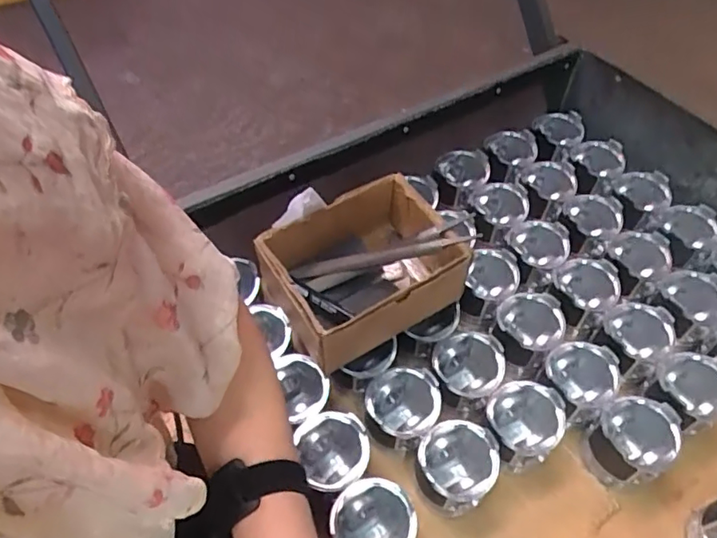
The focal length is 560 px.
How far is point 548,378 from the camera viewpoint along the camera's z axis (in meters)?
0.633

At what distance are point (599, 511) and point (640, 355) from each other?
0.616 ft

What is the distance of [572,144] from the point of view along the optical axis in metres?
0.896

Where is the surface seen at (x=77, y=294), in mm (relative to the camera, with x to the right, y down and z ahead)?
(-109, 10, 216)

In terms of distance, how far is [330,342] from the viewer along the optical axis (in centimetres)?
57.5

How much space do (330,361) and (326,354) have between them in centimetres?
2.0

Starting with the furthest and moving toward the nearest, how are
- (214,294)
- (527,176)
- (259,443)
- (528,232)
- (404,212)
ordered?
(527,176), (528,232), (404,212), (259,443), (214,294)

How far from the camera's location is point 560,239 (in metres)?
0.754

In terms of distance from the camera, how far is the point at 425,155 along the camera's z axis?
787mm

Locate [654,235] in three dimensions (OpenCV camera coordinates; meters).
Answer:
(0.405, -0.045, 0.762)

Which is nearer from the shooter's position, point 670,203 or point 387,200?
point 387,200

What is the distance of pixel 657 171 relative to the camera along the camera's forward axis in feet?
2.732

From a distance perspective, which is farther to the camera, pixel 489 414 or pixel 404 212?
pixel 404 212

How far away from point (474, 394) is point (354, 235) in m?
0.241

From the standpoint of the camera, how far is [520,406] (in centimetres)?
64.6

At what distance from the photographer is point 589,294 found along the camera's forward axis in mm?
736

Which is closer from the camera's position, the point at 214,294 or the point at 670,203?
the point at 214,294

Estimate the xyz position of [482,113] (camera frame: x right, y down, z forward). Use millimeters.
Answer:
(196, -245, 880)

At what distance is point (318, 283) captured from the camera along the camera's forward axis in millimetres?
659

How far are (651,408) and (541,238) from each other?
10.52 inches

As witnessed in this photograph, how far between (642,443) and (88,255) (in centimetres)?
62.1

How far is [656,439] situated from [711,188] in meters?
0.376

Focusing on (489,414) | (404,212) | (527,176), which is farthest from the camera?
(527,176)
